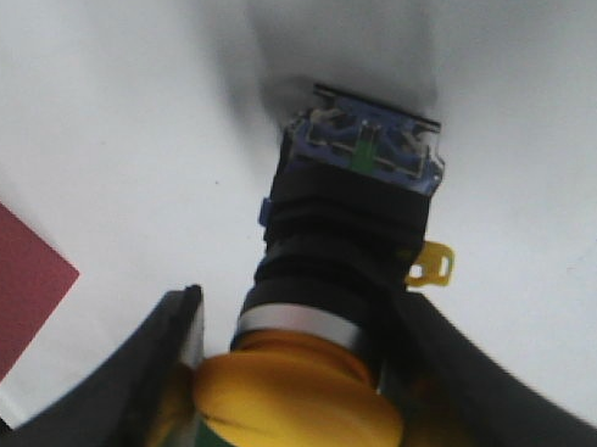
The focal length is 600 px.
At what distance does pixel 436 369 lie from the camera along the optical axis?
0.285ft

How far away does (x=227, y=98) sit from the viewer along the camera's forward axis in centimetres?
15.8

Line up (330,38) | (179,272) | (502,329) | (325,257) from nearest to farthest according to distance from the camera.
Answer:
1. (325,257)
2. (330,38)
3. (502,329)
4. (179,272)

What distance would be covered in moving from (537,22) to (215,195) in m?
0.101

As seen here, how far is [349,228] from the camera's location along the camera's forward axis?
0.120 m

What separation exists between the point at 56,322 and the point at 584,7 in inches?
8.72

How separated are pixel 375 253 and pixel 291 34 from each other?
0.058 m

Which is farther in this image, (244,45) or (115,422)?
(244,45)

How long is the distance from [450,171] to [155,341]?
91mm

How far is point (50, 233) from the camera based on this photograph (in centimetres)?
21.4

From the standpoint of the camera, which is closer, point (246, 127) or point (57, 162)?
point (246, 127)

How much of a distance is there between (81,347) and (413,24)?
199mm

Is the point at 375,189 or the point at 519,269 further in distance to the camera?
the point at 519,269

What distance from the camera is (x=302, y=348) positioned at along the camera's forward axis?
103 mm

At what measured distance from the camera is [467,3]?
0.418 feet

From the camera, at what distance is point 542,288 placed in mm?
173

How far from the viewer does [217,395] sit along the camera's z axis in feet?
0.323

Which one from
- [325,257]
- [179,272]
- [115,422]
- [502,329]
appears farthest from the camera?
[179,272]

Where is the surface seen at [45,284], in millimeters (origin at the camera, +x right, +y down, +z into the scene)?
(-86, 21, 206)

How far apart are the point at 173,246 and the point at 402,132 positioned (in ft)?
0.321

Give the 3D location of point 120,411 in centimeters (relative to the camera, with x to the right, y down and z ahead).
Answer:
(-2.2, 2.3, 7.6)

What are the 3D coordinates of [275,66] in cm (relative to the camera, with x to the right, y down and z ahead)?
(-0.6, -4.0, 14.9)

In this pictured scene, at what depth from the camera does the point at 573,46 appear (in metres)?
0.128
